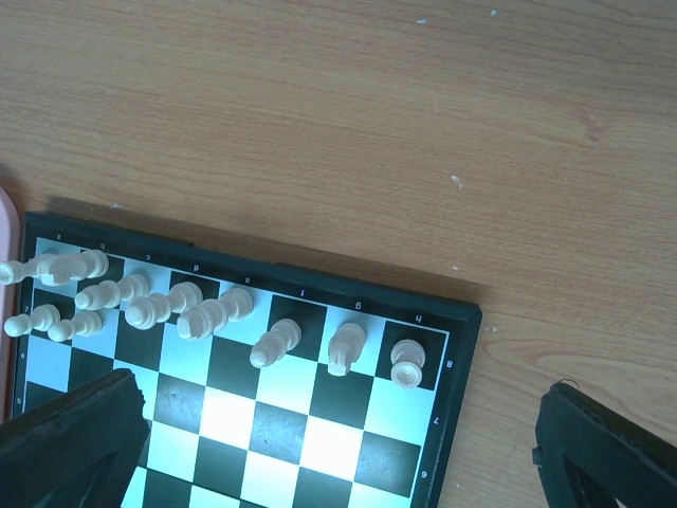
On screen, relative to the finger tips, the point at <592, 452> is lower.
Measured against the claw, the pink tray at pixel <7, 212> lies left.
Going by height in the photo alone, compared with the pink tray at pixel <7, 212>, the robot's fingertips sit lower.
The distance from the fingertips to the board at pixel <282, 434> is 0.159 m.
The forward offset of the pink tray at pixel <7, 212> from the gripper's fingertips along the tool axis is 0.174 m.
